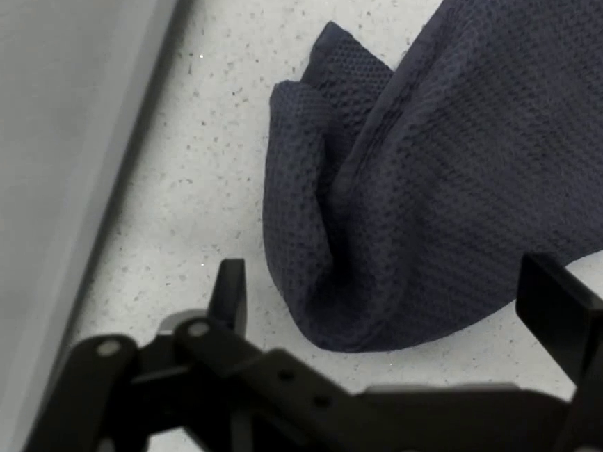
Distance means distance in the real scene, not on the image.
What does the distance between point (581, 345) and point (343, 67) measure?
0.163 metres

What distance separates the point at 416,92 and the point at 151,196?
13.8 cm

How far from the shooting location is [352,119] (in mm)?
251

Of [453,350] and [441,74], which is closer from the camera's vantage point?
[441,74]

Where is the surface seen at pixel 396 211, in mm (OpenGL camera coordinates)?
(44, 7, -239)

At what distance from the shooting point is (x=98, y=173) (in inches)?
8.95

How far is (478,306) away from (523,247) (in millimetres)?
41

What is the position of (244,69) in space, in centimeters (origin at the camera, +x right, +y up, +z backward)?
(-2.7, 7.4, -24.0)

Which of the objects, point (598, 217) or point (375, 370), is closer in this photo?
point (598, 217)

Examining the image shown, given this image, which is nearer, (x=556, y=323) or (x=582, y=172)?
(x=556, y=323)

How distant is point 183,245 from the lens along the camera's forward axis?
0.266 metres

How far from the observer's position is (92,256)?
0.853ft

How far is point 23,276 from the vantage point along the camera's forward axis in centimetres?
25.3

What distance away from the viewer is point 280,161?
0.750 ft

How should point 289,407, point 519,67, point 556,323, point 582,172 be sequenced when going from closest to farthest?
1. point 289,407
2. point 556,323
3. point 519,67
4. point 582,172

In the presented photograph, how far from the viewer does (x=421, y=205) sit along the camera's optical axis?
0.253 meters

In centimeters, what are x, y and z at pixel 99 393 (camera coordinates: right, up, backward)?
(-3.7, -3.1, -9.3)

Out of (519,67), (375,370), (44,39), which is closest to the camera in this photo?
(44,39)

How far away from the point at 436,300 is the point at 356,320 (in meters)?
0.045

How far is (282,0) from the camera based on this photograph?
0.761 ft

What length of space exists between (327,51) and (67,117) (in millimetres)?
123

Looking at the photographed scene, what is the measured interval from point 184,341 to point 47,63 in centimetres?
16.9

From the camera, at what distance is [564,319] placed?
0.445 ft
